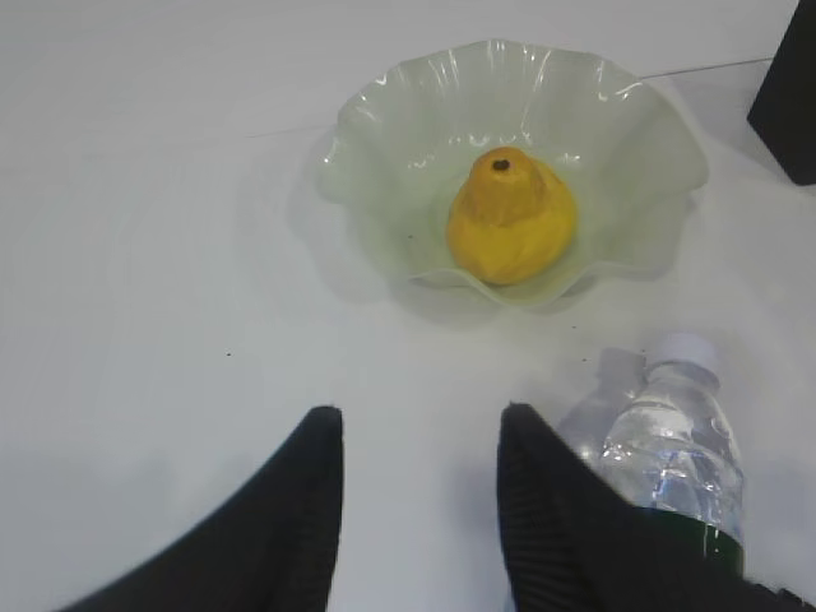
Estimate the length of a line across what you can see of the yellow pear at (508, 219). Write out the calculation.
Physical size ≈ 6.8 cm
Edge pixels: (459, 191), (563, 251)
Size in the image = sqrt((563 - 459)^2 + (251 - 191)^2) = 120 px
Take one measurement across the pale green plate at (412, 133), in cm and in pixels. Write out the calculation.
Physical size ≈ 20.6 cm
Edge pixels: (336, 131), (686, 209)
Size in the image = sqrt((686 - 336)^2 + (209 - 131)^2) = 359 px
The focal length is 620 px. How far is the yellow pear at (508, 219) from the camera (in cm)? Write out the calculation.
Depth = focal length * physical size / size in the image = 620 * 6.8 / 120 = 35.1 cm
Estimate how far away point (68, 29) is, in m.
0.574
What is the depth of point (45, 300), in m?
0.388
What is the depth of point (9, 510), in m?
0.309
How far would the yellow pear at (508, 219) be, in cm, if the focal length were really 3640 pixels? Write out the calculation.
Depth = focal length * physical size / size in the image = 3640 * 6.8 / 120 = 206.3 cm
